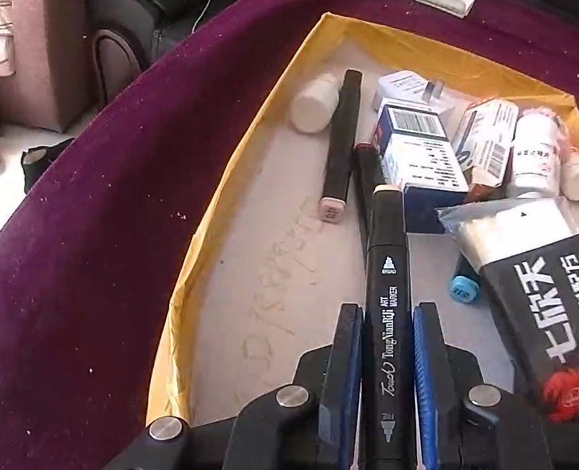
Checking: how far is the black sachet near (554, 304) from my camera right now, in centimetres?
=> It's 13.1 centimetres away.
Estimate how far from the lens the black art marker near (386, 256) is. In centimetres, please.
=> Somewhere near 12.4 centimetres.
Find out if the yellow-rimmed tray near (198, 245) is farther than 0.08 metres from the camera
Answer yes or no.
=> Yes.
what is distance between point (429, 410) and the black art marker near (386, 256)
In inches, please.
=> That's roughly 2.4 inches.
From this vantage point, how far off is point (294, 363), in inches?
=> 6.3 inches, roughly.
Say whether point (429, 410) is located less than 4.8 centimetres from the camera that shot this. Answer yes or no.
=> No.
